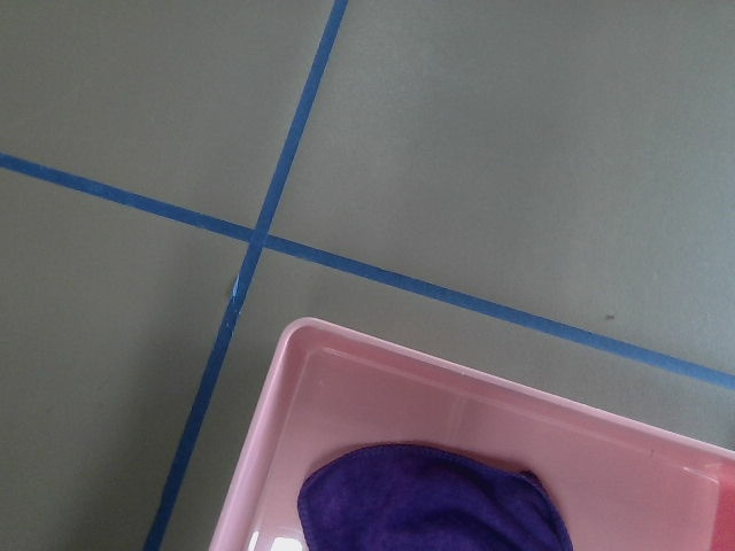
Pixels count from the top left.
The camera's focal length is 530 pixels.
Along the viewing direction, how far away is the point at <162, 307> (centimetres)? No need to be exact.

Along the camera's viewing axis, the point at <162, 307> is 37 cm out.

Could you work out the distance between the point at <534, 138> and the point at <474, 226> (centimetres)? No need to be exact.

The Euclidean distance from the point at <534, 138> to the point at <474, 226> measures 9 cm.

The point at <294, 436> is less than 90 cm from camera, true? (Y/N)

Y

